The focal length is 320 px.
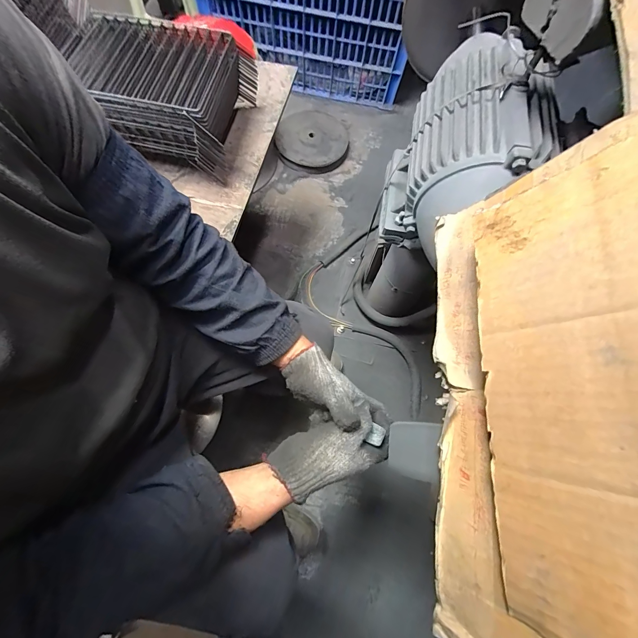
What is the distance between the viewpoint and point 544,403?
19.5cm

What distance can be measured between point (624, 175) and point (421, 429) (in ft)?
0.80

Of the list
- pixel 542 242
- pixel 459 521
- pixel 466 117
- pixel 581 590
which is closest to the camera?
pixel 581 590

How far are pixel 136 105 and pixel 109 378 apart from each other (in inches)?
16.09

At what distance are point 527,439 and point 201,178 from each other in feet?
2.06

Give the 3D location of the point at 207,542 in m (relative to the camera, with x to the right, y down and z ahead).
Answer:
(-0.107, 0.216, 0.307)

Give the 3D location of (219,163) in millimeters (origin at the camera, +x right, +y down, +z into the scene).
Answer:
(-166, -261, 533)

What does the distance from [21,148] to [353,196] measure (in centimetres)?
111.4

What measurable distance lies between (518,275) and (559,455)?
116 mm

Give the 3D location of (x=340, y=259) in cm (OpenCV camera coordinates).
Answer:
(7.4, -20.8, 110.4)

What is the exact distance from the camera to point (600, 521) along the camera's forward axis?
164 mm

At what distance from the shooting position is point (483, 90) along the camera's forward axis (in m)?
0.42

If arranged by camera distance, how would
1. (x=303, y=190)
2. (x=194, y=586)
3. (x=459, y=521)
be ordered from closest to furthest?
1. (x=459, y=521)
2. (x=194, y=586)
3. (x=303, y=190)

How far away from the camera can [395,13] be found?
3.658 ft

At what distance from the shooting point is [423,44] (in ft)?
2.18

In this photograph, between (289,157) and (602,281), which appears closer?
(602,281)

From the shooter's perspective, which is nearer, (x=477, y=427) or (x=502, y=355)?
(x=502, y=355)

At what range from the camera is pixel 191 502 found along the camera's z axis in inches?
12.70

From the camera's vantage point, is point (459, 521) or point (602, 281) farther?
point (459, 521)

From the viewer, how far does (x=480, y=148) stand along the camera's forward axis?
1.305 feet

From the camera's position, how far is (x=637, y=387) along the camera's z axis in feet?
0.52

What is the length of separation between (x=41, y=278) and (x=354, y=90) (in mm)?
1541

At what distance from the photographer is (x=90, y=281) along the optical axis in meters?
0.27
